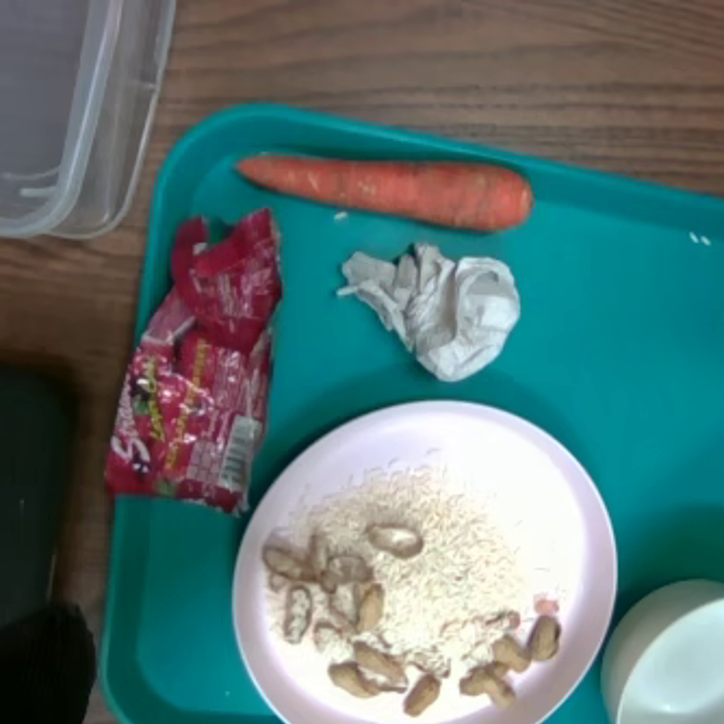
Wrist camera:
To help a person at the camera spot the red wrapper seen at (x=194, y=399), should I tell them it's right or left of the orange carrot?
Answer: Left
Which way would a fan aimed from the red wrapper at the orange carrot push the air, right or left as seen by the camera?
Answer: Right
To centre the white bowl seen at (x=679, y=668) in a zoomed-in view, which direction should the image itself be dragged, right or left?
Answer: Left
